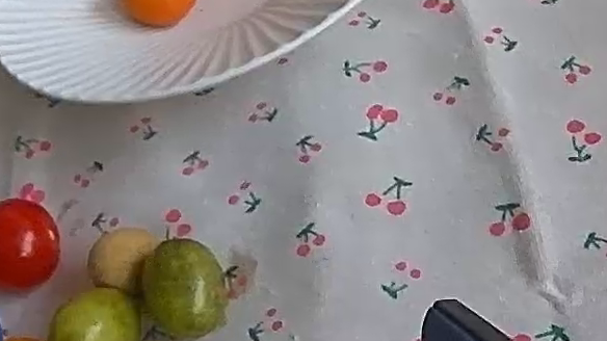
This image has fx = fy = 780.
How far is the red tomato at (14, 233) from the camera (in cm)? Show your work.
Physical size ≈ 3.8 cm
Edge pixels: (14, 198), (14, 292)
Size in the image = 292 − 198 = 94 px
Depth = focal length × physical size ÷ size in the image = 780 × 3.8 ÷ 94 = 31.5 cm
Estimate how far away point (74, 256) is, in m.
0.31
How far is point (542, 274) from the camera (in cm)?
22.7
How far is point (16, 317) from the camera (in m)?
0.30
